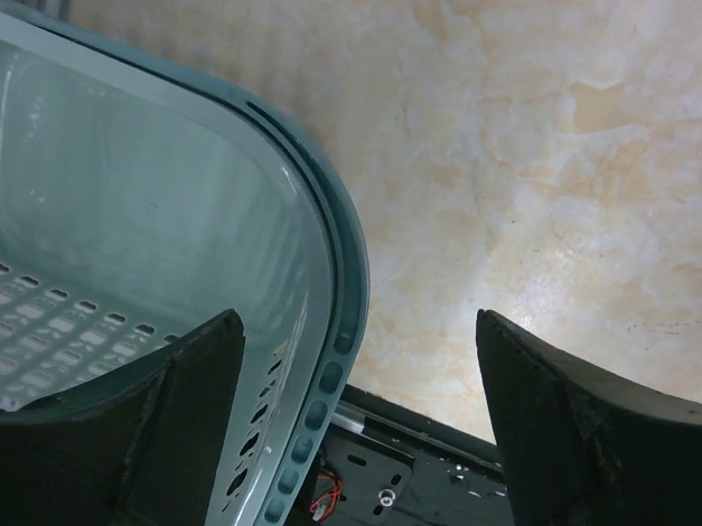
Along the camera's viewing axis, pixel (106, 86) is 28.8 cm out.
Comparing how far pixel (378, 416) and pixel (66, 488) are from the camera, the nearer is pixel (66, 488).
Seen from the camera, pixel (259, 40) lies at a depth of 26.9 cm.
The z-distance from the camera to pixel (324, 205) is 12.6 cm.
